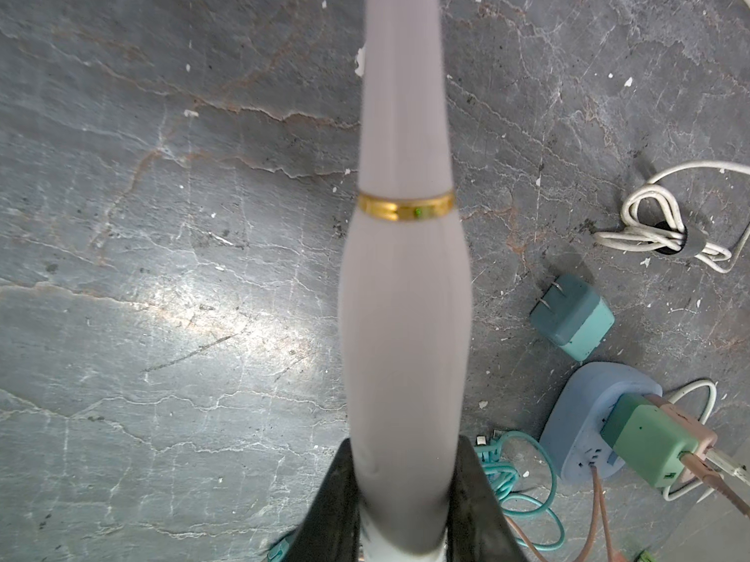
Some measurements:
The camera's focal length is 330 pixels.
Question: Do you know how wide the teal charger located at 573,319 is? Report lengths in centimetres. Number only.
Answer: 5.0

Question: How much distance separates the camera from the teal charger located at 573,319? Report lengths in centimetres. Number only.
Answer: 21.2

